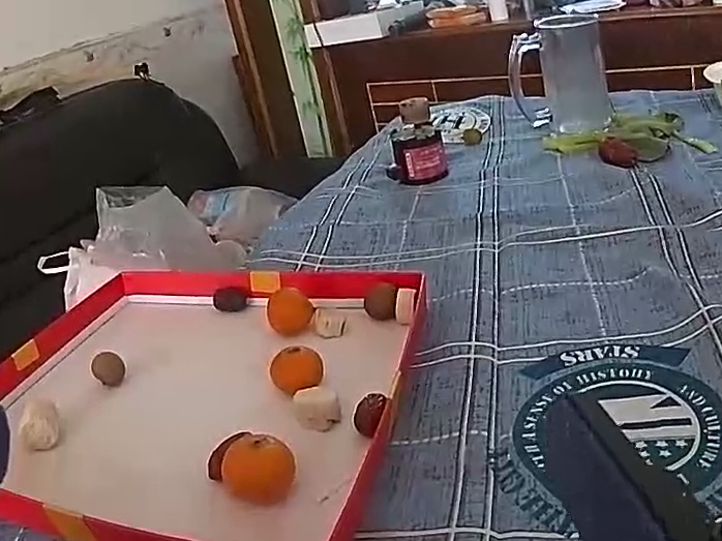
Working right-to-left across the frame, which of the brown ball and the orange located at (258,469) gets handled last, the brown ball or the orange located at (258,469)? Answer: the brown ball
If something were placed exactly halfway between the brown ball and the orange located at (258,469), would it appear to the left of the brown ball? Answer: no
